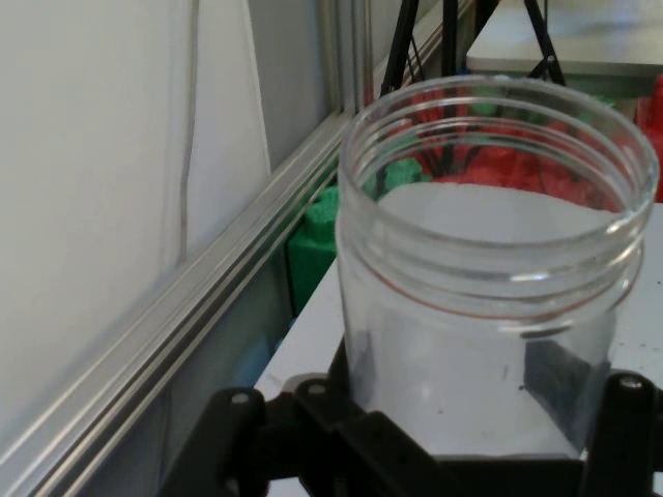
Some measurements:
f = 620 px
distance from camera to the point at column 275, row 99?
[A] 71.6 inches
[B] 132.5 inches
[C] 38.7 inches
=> C
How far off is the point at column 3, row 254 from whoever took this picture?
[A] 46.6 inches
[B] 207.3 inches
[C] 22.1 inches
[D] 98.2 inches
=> C
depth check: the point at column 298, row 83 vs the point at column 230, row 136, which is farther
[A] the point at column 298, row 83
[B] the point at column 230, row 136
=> A
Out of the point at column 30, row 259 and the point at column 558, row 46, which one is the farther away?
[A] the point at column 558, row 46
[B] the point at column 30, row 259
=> A
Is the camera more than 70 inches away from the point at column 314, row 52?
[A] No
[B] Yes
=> A
